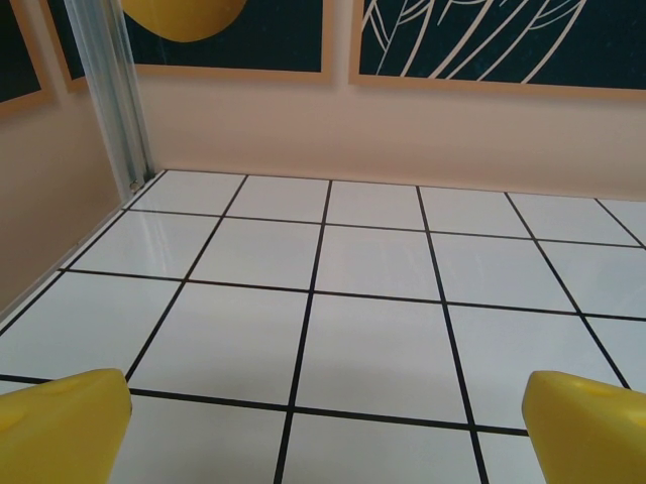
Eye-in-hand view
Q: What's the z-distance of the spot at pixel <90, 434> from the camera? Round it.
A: 0.08 m.
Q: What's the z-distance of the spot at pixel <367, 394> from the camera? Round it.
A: 0.23 m.
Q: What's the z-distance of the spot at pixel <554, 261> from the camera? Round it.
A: 0.35 m.
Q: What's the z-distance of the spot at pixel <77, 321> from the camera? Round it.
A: 0.27 m.
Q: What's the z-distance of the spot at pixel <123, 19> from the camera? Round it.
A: 0.43 m.
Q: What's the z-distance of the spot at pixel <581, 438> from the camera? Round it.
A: 0.07 m.
